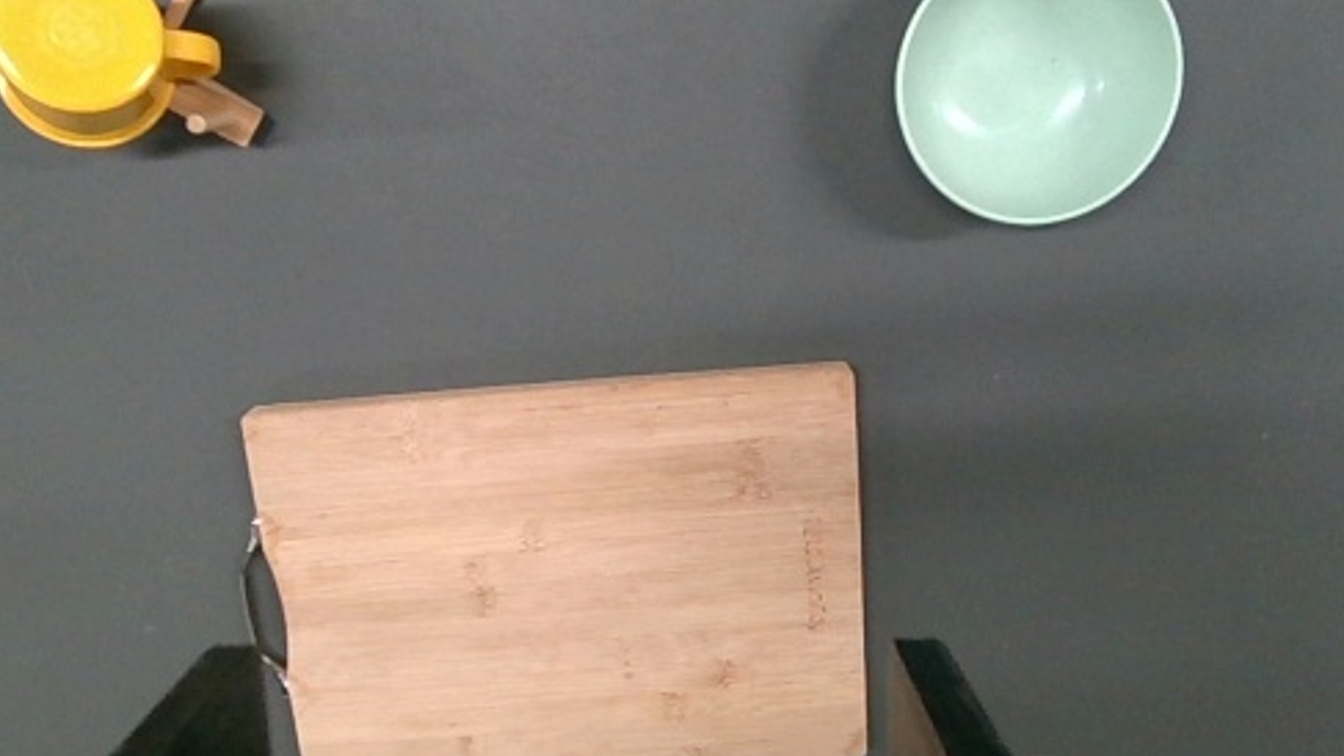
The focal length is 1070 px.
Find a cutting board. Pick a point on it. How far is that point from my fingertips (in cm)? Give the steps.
Where the fingertips would meet: pixel (581, 711), depth ~ 16.4 cm
Cutting board: pixel (550, 583), depth ~ 59.5 cm
Ahead = object depth - fingertip depth = 59.5 - 16.4 = 43.1 cm
Right of the fingertips ~ -4.4 cm
Down from the fingertips ~ 9.2 cm
Total distance = sqrt(ahead**2 + right**2 + down**2) = sqrt(43.1**2 + (-4.4)**2 + 9.2**2) = 44.3 cm
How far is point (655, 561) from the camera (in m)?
0.592
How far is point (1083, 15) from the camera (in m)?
0.519
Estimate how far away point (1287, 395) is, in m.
0.588
